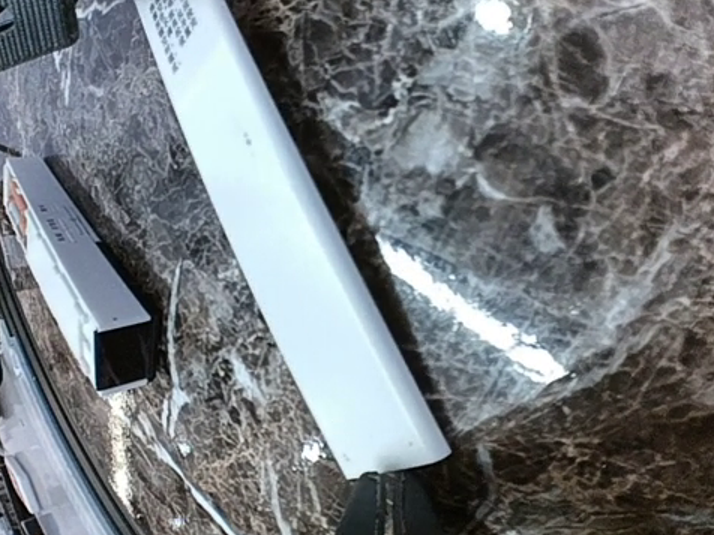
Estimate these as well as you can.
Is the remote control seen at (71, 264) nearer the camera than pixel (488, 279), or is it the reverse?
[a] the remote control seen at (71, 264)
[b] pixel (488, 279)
b
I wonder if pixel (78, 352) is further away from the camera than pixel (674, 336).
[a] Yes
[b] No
a
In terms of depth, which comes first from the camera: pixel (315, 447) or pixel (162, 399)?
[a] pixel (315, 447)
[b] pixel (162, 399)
a
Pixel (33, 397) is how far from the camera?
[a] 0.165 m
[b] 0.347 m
b
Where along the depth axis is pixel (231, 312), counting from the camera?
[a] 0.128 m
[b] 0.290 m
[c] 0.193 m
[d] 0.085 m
a
